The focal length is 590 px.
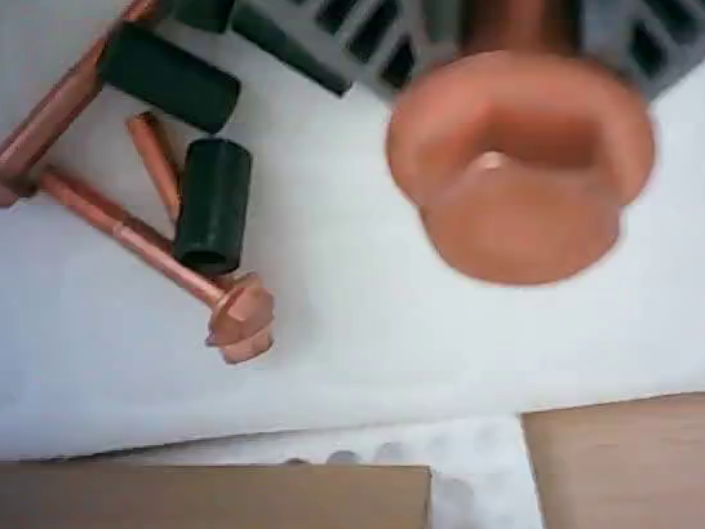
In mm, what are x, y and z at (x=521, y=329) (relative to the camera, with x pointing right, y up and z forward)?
(76, -30, 268)

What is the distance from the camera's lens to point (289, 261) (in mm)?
268

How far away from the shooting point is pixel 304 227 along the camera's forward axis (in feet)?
0.873

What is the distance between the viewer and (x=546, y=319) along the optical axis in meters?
0.267

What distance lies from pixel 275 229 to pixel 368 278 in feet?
0.157

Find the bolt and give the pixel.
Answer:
(519, 163)

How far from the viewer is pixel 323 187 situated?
0.264 meters

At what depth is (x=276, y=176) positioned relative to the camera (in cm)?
26.5

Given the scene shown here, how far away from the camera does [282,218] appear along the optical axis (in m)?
0.266

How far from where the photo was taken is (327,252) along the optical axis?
267 mm

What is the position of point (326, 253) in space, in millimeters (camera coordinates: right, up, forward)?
(-12, 5, 267)

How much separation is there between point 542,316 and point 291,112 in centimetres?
14.6

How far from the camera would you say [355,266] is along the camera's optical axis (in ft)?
0.878
